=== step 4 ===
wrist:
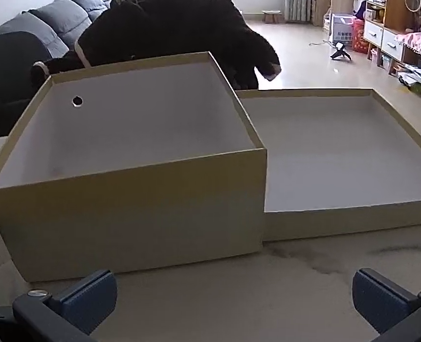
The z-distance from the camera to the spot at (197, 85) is 52.8 centimetres.
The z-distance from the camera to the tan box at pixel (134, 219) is 29.5 centimetres.
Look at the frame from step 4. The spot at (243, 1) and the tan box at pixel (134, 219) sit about 460.8 centimetres from each other.
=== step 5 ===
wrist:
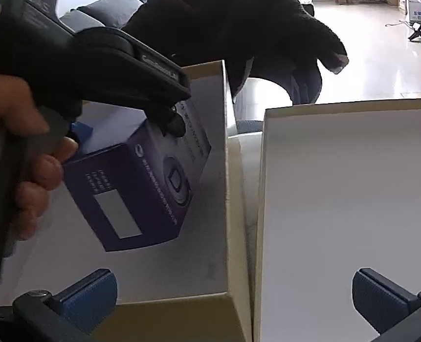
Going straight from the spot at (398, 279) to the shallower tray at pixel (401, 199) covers 9.0 centimetres.
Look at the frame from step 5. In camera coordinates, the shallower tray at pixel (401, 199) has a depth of 30.6 centimetres.
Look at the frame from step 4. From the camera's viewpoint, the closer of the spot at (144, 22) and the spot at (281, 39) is the spot at (144, 22).
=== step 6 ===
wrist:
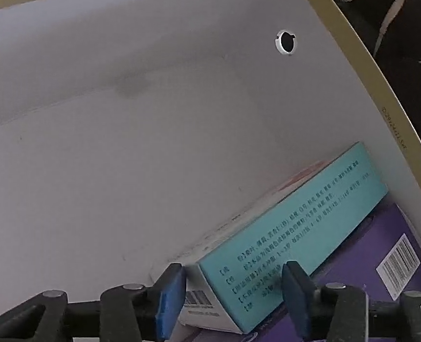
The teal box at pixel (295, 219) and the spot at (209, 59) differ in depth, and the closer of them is the teal box at pixel (295, 219).
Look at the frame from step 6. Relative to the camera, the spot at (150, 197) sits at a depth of 22.7 centimetres.
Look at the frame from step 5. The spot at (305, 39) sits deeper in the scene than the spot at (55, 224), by 46.6 centimetres.
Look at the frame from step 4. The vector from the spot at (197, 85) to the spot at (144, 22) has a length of 59.3 centimetres.
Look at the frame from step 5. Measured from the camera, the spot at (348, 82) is 224.5 centimetres away.
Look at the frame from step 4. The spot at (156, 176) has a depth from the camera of 27.6 centimetres.
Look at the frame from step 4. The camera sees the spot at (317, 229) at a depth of 34.4 centimetres.
